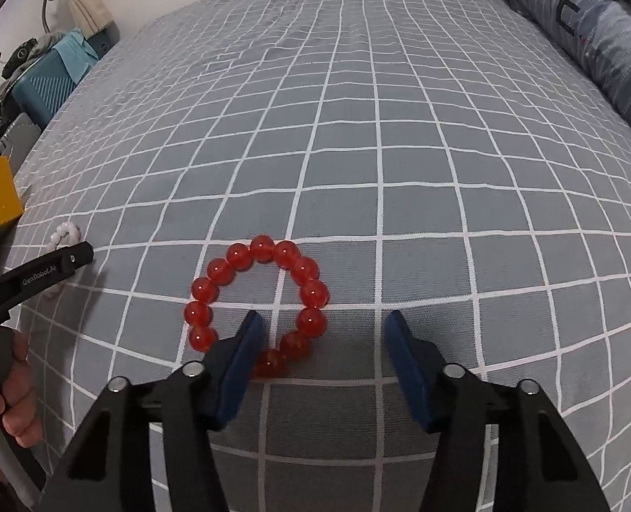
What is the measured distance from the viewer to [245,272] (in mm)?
143

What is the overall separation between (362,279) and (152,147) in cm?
24.3

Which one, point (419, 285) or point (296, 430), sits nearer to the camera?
point (296, 430)

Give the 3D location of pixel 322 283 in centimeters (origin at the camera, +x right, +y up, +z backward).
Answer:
(0.3, -1.3, -12.9)

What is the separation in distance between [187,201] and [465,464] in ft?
0.663

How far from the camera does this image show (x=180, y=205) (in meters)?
0.175

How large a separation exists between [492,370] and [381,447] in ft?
0.200

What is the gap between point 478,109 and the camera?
0.653ft

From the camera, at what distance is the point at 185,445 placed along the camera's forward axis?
4.6cm

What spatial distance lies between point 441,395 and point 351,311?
6.5cm

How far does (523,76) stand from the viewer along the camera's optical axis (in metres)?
0.240

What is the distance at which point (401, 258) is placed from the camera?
0.440 feet

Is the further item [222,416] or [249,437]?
[249,437]

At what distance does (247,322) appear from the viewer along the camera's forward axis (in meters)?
0.103

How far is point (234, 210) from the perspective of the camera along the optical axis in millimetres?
165

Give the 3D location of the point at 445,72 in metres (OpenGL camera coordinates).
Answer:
(0.154, 0.221, -0.244)

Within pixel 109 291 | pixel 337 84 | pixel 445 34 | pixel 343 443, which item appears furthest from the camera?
pixel 445 34
